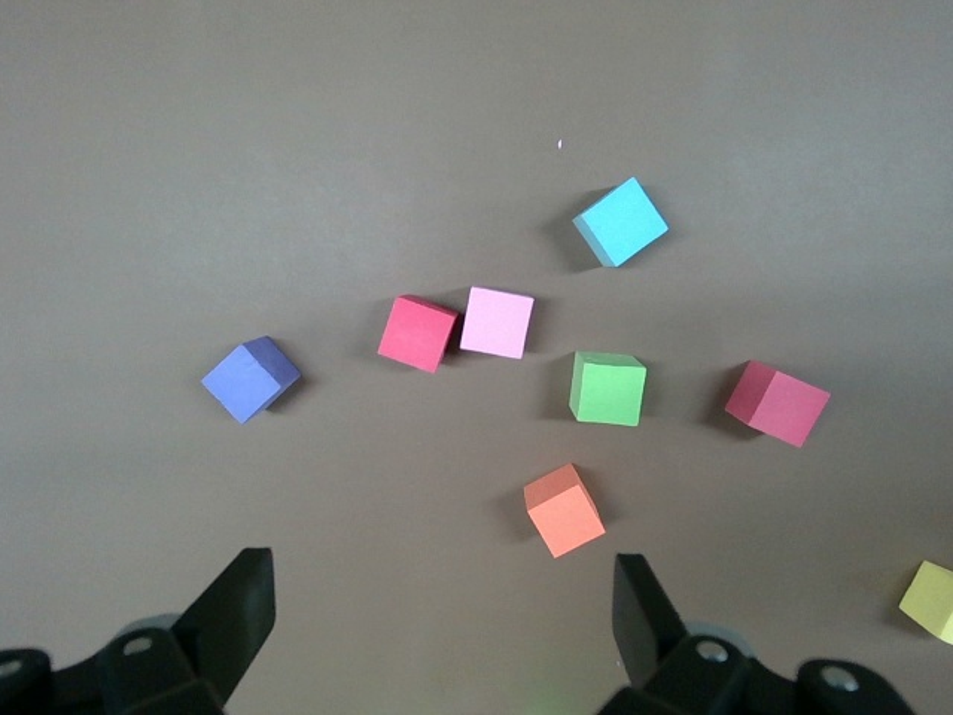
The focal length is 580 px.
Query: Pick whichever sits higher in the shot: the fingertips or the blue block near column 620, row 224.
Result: The blue block near column 620, row 224.
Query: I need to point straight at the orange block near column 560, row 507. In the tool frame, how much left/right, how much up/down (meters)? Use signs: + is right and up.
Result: +0.090, -0.118
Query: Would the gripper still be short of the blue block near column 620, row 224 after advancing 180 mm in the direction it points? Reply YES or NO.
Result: YES.
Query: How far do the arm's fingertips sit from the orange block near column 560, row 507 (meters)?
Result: 0.435
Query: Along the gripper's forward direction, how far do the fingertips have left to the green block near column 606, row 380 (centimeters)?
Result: 40.0
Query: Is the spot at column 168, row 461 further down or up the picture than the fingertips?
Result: Up.
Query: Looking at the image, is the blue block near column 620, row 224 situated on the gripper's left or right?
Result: right
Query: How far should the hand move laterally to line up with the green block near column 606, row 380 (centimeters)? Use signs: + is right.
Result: +13.1
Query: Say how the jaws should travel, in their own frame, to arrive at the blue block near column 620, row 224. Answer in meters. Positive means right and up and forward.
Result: +0.138, +0.158, +0.384
